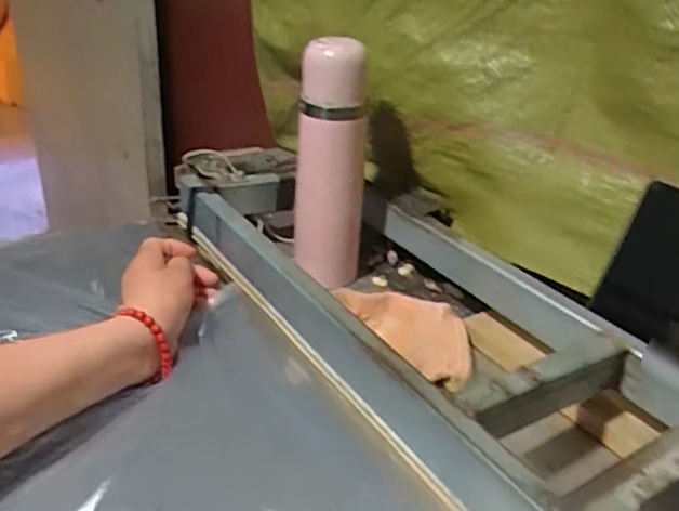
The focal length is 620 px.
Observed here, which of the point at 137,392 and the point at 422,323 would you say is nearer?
the point at 137,392

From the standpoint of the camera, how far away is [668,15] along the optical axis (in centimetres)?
44.3

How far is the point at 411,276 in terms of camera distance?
2.294 feet

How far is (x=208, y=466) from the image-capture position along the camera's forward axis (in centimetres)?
42.2

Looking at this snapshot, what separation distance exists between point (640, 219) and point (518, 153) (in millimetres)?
129

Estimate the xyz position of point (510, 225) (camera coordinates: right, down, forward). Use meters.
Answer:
(0.172, -0.030, 0.623)

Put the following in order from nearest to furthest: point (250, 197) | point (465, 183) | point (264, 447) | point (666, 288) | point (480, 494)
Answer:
1. point (480, 494)
2. point (264, 447)
3. point (666, 288)
4. point (465, 183)
5. point (250, 197)

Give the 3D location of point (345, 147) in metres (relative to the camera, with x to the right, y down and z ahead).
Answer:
(0.006, -0.103, 0.595)

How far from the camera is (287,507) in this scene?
397 mm

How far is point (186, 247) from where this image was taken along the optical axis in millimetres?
606

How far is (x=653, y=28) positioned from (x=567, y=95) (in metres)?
0.098

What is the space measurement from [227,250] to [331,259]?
0.545 feet

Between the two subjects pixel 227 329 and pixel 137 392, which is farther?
pixel 227 329

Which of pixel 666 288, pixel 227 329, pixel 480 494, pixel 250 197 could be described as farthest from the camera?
pixel 250 197

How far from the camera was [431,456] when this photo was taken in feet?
1.231

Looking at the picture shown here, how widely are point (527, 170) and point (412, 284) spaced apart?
0.181 m

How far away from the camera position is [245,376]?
0.505m

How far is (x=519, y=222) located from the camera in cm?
61.5

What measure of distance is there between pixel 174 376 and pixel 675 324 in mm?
396

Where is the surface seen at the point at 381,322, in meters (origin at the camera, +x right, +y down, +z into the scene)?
(0.039, 0.062, 0.582)

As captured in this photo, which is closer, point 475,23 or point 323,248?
point 475,23

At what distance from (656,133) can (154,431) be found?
444 millimetres

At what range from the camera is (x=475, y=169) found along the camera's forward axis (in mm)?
615
